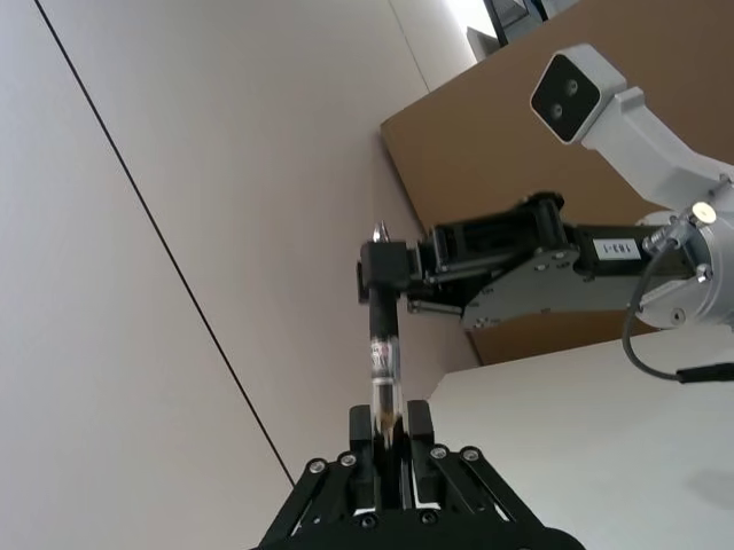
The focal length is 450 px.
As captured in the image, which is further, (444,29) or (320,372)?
(444,29)

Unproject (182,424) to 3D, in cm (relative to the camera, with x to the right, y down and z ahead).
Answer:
(-19.3, 16.2, 46.5)

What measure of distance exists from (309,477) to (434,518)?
0.154ft

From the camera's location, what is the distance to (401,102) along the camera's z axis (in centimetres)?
110.1

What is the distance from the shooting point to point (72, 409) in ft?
1.28

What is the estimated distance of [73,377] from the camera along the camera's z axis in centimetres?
39.9

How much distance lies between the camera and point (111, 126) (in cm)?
49.2

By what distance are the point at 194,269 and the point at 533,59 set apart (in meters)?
0.66

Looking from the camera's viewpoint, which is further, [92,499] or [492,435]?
[492,435]

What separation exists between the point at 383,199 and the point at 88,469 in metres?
0.66

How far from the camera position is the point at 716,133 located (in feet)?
2.27

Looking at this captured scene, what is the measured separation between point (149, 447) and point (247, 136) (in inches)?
16.81

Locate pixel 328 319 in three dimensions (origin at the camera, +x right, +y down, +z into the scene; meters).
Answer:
(-0.061, 0.077, 0.686)

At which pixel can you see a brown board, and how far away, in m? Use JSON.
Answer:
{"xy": [539, 138], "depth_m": 0.811}

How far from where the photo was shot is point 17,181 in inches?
15.97

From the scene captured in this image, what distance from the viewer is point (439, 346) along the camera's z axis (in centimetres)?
92.7

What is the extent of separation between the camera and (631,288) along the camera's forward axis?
0.714 ft

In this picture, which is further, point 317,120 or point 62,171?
point 317,120
